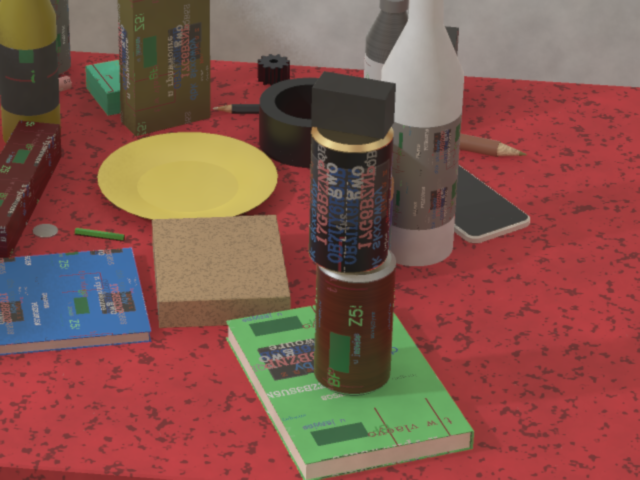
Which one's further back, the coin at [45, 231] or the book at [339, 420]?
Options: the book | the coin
the coin

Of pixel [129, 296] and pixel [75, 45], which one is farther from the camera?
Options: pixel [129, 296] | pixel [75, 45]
pixel [75, 45]

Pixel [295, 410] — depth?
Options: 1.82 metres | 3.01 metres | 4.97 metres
1.82 metres

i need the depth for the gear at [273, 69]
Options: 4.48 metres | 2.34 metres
2.34 metres

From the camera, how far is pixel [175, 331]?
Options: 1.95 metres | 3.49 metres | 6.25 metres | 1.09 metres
1.95 metres

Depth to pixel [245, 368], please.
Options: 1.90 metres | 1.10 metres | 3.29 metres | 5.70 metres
1.90 metres

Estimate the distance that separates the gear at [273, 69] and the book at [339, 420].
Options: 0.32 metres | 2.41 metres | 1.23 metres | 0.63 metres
0.63 metres

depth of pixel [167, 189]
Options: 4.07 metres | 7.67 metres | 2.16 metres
2.16 metres

